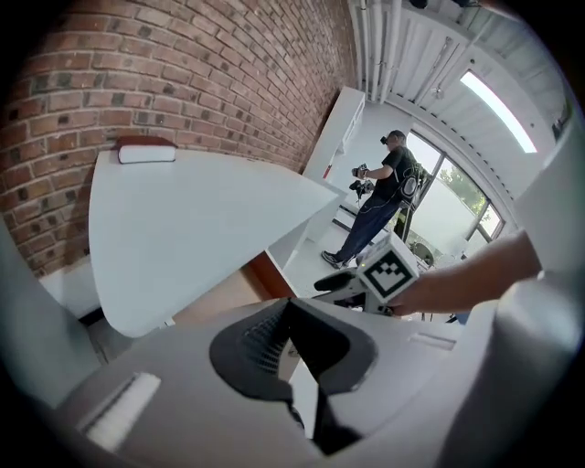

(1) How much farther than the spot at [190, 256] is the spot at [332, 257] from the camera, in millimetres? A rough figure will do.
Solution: 1589 mm.
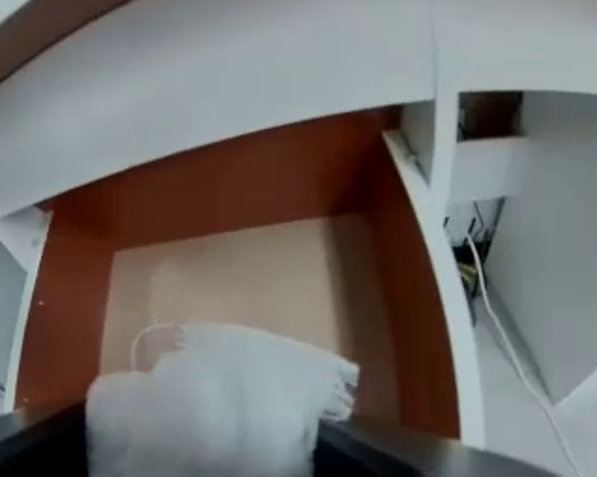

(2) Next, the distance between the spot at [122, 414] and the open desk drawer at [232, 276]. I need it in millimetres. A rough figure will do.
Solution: 198 mm.
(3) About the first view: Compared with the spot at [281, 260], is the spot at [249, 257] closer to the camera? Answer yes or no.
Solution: Yes.
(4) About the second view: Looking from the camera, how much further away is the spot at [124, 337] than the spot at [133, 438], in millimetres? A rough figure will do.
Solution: 171 mm.
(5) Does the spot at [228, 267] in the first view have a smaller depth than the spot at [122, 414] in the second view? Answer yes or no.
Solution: No.
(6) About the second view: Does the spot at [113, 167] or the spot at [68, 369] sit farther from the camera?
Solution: The spot at [68, 369].
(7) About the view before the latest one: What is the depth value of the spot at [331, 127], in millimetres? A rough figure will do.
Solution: 1342 mm.
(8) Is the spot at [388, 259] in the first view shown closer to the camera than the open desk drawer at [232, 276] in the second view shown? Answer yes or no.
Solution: Yes.
